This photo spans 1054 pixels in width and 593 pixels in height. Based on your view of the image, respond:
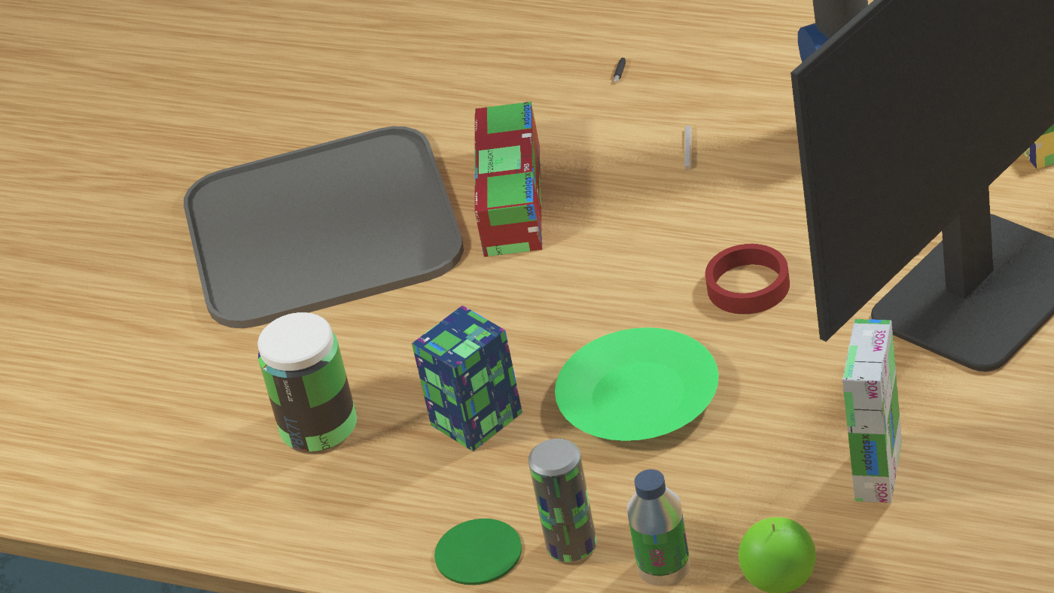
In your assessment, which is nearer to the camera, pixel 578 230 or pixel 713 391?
pixel 713 391

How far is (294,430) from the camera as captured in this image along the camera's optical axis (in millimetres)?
3077

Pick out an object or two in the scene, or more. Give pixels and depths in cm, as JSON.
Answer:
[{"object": "coaster", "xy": [478, 551], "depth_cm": 294.3}, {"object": "plug", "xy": [619, 69], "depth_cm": 352.9}]

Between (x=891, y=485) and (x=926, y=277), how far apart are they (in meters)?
0.33

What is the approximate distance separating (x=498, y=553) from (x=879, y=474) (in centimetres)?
40.0

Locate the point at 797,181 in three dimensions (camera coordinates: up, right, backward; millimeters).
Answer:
(135, 317, -3327)

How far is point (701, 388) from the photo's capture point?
3066 millimetres

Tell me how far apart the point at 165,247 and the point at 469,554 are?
684mm

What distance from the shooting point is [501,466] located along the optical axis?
9.971 ft

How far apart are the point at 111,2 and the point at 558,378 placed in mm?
1059

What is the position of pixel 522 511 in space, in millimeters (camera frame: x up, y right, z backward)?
(-226, -5, -2984)

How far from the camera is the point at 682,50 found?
11.666 feet

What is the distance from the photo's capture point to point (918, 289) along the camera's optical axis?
10.297 feet

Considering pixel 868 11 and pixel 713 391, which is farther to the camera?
pixel 713 391

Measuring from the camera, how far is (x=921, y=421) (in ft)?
9.83

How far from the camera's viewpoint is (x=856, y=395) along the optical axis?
2821 mm

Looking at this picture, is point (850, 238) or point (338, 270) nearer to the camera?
point (850, 238)

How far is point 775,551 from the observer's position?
279.7 centimetres
